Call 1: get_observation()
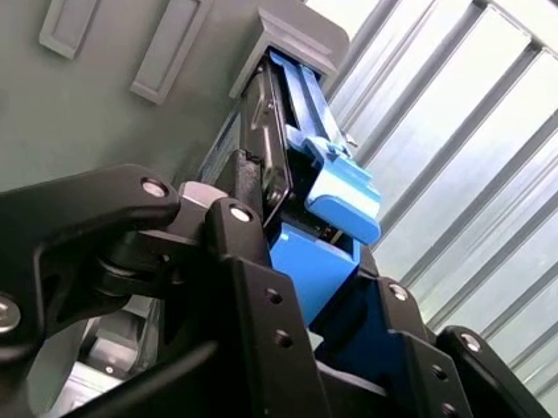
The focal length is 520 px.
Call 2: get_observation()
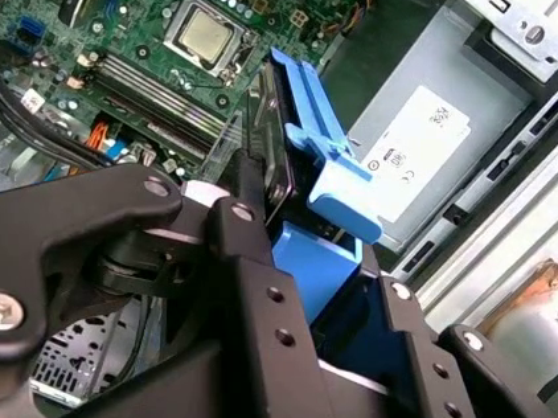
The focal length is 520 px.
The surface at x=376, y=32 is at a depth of 36.9 centimeters.
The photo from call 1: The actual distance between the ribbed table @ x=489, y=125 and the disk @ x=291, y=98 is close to 15.9 centimeters.
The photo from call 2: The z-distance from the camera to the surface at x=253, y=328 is 7.9 centimeters.
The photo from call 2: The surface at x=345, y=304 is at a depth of 13.1 centimeters.
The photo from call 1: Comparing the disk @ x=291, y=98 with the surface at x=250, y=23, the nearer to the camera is the disk @ x=291, y=98.
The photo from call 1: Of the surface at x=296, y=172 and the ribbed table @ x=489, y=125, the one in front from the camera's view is the surface at x=296, y=172.
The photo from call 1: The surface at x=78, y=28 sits 25.2 centimeters from the camera.
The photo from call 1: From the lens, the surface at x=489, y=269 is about 35.1 centimeters away.
